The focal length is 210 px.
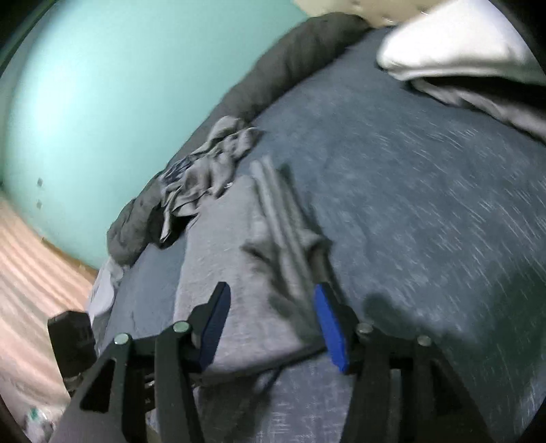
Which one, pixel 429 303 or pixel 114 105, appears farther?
pixel 114 105

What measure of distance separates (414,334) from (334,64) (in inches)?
30.25

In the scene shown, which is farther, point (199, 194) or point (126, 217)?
point (126, 217)

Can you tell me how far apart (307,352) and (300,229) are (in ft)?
0.399

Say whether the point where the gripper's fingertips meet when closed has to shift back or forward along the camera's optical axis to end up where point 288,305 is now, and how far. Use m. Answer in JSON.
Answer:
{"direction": "forward", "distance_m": 0.024}

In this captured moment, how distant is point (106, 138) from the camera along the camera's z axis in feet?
2.900

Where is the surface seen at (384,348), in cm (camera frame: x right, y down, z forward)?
(4.2, 4.3, 6.1)

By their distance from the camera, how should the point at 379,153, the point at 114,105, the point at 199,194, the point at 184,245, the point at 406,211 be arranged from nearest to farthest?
the point at 406,211 → the point at 379,153 → the point at 184,245 → the point at 199,194 → the point at 114,105

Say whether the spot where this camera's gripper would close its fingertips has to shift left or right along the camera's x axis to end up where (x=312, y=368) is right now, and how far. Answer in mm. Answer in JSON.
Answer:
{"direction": "right", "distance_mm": 31}

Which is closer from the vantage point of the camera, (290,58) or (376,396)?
(376,396)

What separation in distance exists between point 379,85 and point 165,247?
72.2 cm

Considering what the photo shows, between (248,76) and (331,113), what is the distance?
0.521 metres

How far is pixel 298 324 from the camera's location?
0.143 metres

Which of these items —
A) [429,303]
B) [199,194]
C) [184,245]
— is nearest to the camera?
[429,303]

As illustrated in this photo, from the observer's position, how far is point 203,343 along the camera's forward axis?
72 millimetres

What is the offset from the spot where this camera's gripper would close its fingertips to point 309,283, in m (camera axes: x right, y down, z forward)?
(0.030, 0.006, 0.041)

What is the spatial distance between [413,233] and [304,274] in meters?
0.098

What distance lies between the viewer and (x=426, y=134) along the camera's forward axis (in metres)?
0.162

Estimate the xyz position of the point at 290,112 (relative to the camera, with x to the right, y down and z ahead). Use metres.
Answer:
(0.050, -0.333, 0.510)

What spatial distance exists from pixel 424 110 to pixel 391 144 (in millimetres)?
75

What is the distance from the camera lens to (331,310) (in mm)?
89

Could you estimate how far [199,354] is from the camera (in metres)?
0.066

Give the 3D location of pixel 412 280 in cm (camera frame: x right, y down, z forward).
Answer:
(9.9, 3.4, 12.2)

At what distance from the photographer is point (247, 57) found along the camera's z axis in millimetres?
768

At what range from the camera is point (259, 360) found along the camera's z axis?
14.3 cm

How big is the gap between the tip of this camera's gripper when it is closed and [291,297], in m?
0.037

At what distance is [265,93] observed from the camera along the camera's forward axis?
0.631m
